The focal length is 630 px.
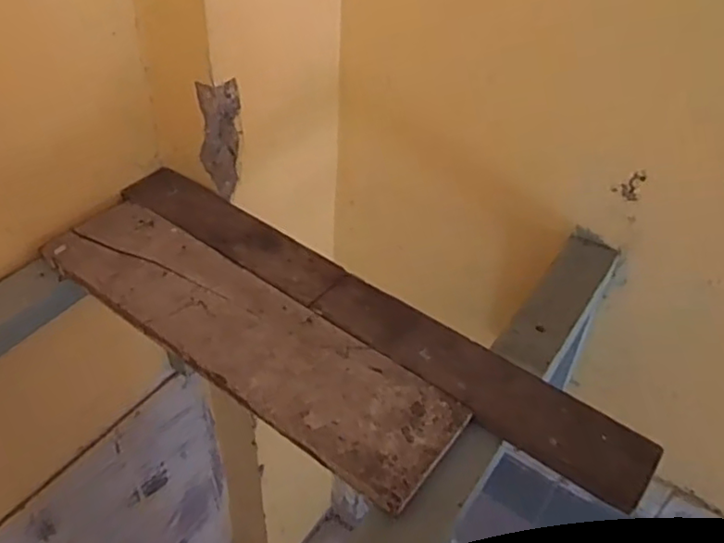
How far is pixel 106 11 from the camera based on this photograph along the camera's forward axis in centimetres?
67.4

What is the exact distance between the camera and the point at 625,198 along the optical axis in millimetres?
736

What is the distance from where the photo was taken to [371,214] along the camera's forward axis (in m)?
0.970

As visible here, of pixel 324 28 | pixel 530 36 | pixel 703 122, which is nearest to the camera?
pixel 703 122

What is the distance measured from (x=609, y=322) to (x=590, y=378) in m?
0.101

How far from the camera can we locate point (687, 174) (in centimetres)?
68.9

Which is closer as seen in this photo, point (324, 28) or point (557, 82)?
point (557, 82)

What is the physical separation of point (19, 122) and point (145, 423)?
529mm

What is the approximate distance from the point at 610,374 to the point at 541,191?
0.947ft

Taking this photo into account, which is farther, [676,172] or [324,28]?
[324,28]

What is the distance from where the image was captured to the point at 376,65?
2.730 feet

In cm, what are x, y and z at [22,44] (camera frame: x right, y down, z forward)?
(-34.2, -22.9, 63.6)

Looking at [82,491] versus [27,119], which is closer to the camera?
[27,119]

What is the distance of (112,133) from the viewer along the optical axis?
73.8 centimetres

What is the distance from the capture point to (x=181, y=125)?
78.0 cm

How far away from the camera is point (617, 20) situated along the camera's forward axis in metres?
0.661

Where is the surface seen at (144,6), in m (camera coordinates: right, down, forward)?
(-0.238, -0.289, 0.691)

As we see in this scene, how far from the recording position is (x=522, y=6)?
71.2 cm

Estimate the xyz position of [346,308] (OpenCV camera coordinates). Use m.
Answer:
(-0.016, 0.038, 0.659)

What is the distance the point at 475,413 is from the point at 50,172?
52.6cm

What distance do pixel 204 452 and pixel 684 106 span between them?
0.972 m

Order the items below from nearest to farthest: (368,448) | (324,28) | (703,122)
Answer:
(368,448)
(703,122)
(324,28)

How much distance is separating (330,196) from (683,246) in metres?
0.511
